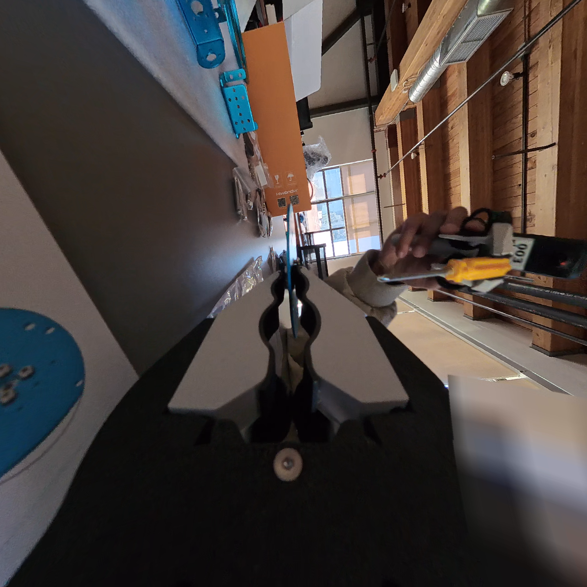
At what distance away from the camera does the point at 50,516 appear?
58 millimetres

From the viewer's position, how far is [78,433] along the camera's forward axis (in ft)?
0.22

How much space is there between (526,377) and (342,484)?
348.7cm

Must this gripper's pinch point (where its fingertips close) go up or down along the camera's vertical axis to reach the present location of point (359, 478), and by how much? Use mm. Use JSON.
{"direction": "down", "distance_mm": 50}

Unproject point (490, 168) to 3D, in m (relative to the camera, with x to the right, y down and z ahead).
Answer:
(2.667, -1.691, 3.334)

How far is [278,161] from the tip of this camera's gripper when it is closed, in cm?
37.3

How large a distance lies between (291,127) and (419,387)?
481 mm

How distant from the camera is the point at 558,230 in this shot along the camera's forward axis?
7.649ft

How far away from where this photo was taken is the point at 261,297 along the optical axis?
0.350ft

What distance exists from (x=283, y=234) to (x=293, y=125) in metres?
0.35

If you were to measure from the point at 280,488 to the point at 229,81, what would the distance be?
358 millimetres

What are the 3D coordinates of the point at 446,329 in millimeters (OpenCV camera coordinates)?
(2392, 566, 3849)

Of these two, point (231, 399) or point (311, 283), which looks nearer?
point (231, 399)

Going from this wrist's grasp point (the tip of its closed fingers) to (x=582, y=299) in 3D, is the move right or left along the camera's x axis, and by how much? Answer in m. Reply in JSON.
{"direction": "right", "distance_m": 2.305}

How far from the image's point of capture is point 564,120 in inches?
84.87

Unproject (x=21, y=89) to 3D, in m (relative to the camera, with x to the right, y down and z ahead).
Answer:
(-0.073, -0.055, 0.066)

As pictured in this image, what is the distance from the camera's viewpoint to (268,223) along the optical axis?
454 mm

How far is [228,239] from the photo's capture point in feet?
0.73

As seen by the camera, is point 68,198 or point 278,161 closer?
point 68,198

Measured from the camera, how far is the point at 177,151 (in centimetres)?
14.9

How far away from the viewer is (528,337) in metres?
3.01

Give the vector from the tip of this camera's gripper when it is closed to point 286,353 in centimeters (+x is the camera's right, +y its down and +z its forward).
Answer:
(-1.2, 11.9, 27.6)

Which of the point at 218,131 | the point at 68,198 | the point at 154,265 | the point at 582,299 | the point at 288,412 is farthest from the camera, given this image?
the point at 582,299

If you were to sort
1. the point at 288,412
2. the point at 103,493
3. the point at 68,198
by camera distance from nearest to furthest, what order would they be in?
the point at 103,493, the point at 68,198, the point at 288,412

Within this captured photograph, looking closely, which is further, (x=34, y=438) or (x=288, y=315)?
(x=288, y=315)

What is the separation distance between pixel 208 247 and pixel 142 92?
0.284 feet

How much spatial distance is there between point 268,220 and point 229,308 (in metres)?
0.39
